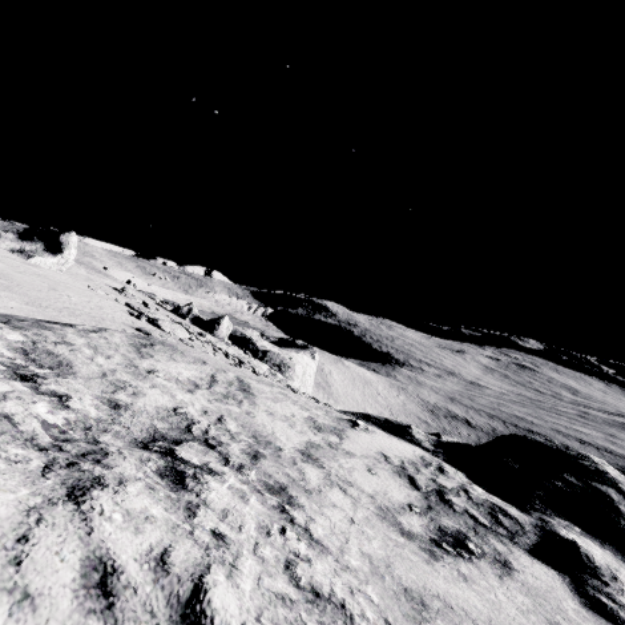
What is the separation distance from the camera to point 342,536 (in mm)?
6116

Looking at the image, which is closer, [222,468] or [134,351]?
[222,468]

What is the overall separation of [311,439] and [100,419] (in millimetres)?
4446

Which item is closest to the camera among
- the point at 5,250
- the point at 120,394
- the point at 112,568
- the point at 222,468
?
the point at 112,568

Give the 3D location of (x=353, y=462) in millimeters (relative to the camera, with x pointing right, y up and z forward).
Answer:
(831, -3072, 9041)

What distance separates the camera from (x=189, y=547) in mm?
4214

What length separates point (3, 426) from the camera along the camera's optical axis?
462cm

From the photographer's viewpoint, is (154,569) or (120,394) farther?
(120,394)

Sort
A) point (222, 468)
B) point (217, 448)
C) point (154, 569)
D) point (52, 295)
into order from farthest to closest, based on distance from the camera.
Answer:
point (52, 295), point (217, 448), point (222, 468), point (154, 569)

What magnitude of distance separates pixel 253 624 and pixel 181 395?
5.42 metres

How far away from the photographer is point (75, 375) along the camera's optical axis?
7580 millimetres

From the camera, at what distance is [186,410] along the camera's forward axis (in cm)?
803

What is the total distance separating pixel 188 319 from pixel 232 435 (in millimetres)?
35501

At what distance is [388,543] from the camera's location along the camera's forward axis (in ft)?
21.5

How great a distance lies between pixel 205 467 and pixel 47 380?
2.87m

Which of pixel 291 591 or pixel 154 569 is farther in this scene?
pixel 291 591

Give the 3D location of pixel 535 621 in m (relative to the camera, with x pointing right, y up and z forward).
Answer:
(3.11, -4.30, 6.29)

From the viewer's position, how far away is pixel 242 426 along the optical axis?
8.48m

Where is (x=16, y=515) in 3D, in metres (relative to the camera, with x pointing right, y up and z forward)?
(-2.27, -1.54, 3.35)

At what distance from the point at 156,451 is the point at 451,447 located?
9878 millimetres

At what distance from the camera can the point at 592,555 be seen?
850cm

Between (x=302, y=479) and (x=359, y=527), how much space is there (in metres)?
1.23

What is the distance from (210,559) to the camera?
166 inches
